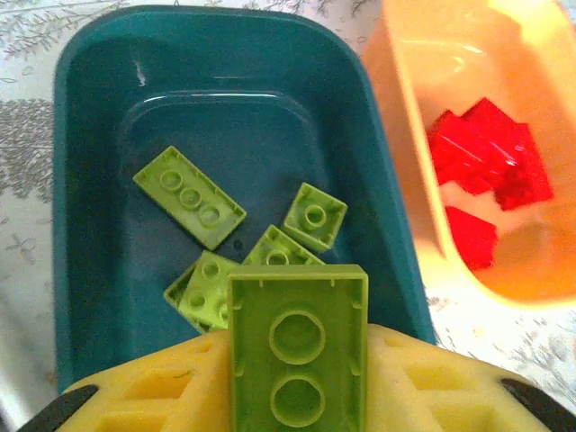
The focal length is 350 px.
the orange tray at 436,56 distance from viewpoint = 0.309 m.
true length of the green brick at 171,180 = 0.064 m.
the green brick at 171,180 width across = 0.032 m.
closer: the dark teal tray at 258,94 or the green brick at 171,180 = The green brick.
